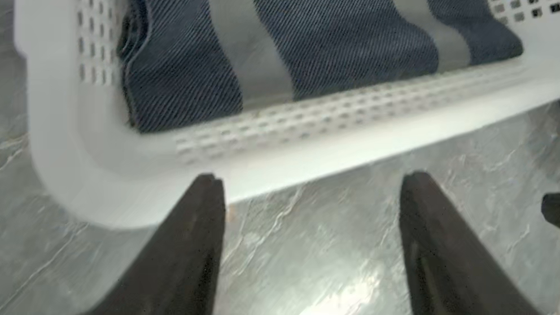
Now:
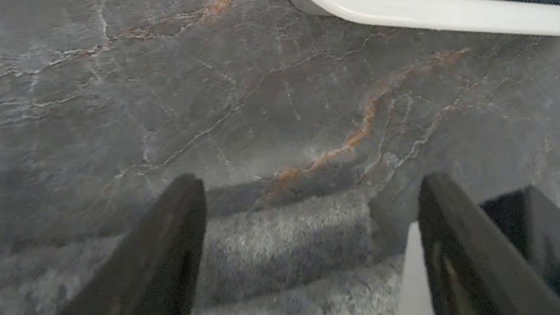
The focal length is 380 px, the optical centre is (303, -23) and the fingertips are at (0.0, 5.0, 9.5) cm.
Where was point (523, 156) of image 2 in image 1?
[386, 199]
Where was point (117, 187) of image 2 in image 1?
out of view
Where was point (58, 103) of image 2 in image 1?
out of view
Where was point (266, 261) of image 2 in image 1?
out of view
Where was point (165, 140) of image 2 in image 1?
out of view
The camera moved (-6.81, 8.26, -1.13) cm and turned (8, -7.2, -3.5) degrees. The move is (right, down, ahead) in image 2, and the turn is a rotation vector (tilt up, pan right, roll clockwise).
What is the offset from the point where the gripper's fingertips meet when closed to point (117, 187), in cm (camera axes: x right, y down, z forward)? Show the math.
In image 1: out of view, so can't triangulate
Depth by eye ~ 18.1 cm
Right of the camera ~ -8.9 cm
Down from the camera ~ 9.4 cm
From the fingertips = (right, down, depth) - fingertips = (-8.9, 9.4, 18.1) - (0.0, 5.0, 9.5) = (-8.9, 4.4, 8.6) cm
Is that point where the fingertips would close? no
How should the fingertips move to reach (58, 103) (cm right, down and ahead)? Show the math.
In image 1: out of view, so can't triangulate
Depth by eye ~ 18.6 cm
Right of the camera ~ -12.0 cm
Down from the camera ~ 5.8 cm
From the fingertips = (right, down, depth) - fingertips = (-12.0, 5.8, 18.6) - (0.0, 5.0, 9.5) = (-12.0, 0.8, 9.1) cm
Is that point where the fingertips would close? no
